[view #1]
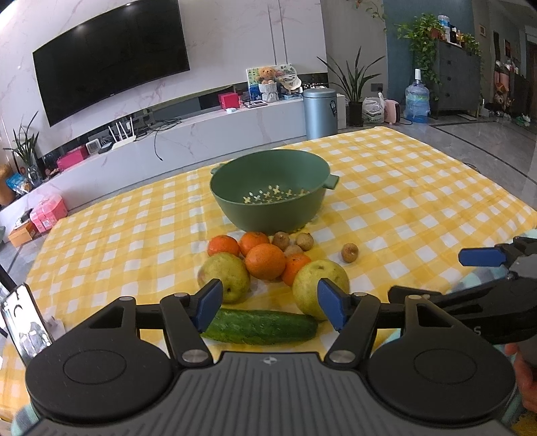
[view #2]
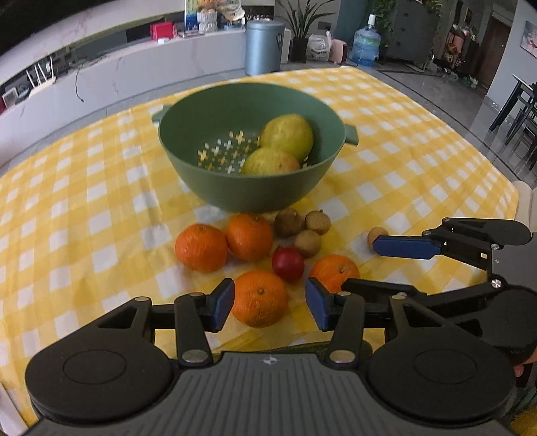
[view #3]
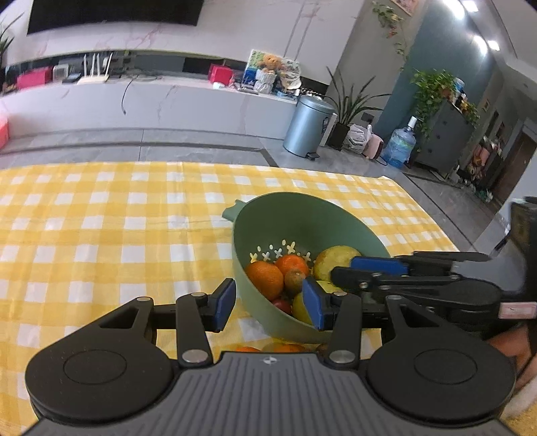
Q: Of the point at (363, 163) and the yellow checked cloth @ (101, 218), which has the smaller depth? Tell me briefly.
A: It looks like the yellow checked cloth @ (101, 218) is nearer.
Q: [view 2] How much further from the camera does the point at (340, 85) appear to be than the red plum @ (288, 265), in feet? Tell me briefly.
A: Roughly 1 ft.
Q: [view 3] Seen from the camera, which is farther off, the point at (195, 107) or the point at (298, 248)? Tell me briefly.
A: It would be the point at (195, 107).
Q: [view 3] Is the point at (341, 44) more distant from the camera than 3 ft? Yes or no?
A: Yes.
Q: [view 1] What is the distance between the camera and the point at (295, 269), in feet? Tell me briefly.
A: 1 ft.
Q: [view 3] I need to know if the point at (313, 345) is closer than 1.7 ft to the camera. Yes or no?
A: Yes.
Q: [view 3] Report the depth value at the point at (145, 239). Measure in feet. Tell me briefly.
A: About 1 ft.
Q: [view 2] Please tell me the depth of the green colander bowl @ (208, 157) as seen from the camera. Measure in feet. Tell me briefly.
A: Roughly 1 ft.
